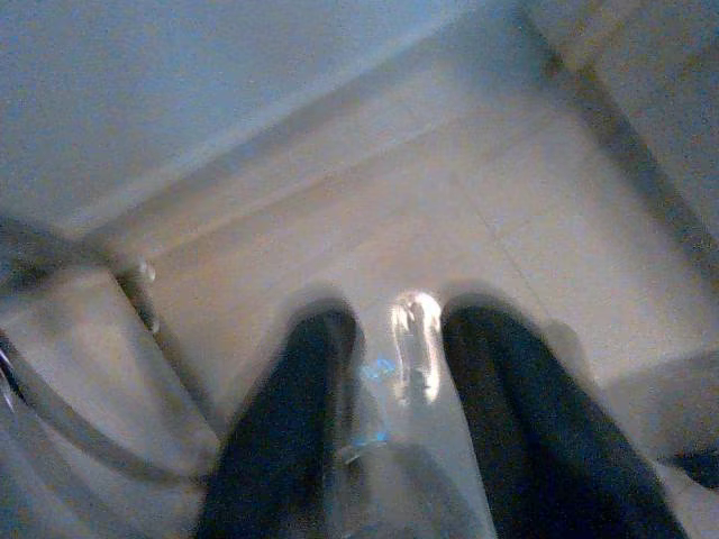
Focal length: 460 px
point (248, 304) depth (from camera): 25 in
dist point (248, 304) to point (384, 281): 8 in
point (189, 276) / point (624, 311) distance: 25 in
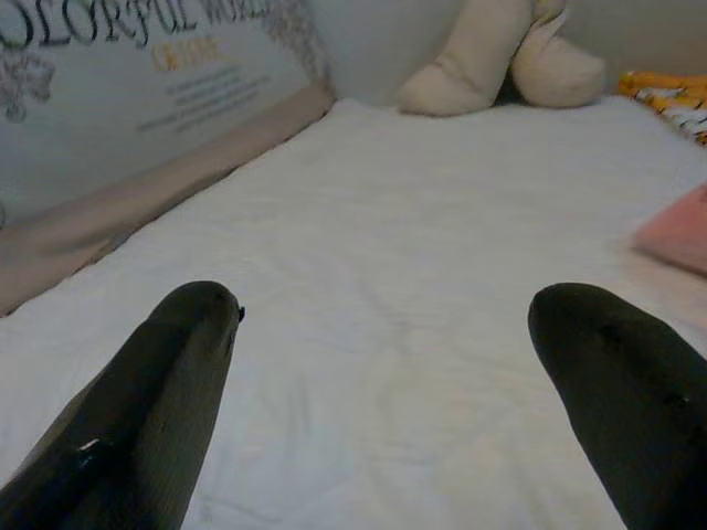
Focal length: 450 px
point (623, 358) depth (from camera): 3 in
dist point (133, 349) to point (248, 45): 39 in
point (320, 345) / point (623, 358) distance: 12 in
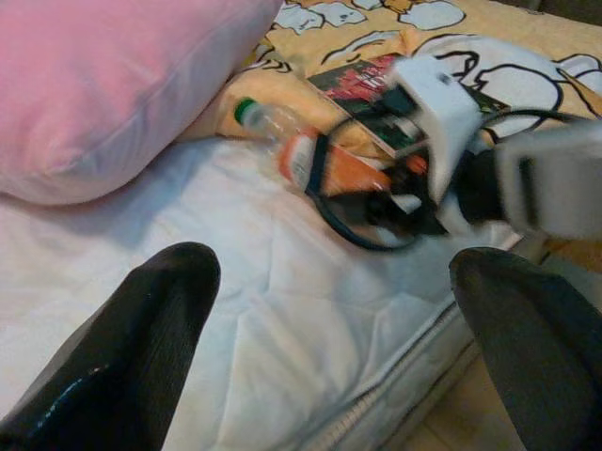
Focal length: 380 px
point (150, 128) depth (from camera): 12 in
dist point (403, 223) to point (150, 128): 8 in
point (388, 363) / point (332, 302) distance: 3 in
